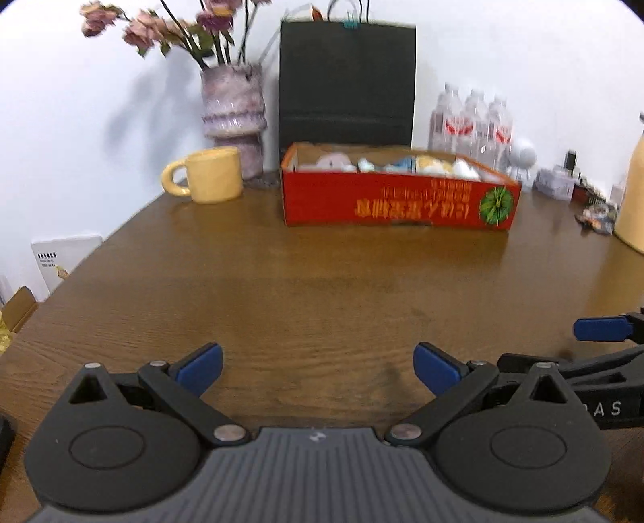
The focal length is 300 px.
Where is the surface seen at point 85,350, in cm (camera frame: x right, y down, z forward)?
(-18.6, 6.3, 18.0)

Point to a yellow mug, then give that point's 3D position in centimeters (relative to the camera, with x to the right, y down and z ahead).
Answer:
(209, 175), at (-16.9, -14.9, 42.9)

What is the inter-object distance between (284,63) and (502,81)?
523mm

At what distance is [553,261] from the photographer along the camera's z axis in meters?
0.302

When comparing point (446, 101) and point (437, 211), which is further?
point (446, 101)

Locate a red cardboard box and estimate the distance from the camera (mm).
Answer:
[397,203], 352 mm

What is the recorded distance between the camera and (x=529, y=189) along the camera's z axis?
1.985ft

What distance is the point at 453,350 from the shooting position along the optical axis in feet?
0.626

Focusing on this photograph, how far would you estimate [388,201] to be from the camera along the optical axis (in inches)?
13.80

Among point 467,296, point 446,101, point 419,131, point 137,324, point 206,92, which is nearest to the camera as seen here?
point 137,324

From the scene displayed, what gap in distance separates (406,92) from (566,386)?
1.799ft

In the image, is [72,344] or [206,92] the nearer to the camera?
[72,344]

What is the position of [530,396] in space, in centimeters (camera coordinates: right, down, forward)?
(6.1, 3.6, 6.6)

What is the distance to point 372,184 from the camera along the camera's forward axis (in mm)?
337

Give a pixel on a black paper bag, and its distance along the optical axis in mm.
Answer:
(346,85), 464 mm

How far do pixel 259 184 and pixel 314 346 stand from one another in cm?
39.9

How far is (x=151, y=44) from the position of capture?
0.318m

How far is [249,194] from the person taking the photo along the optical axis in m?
0.483

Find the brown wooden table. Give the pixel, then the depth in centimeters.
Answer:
[302, 290], 25.3 centimeters

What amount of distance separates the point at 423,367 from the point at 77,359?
241mm

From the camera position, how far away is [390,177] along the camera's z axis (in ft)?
1.089
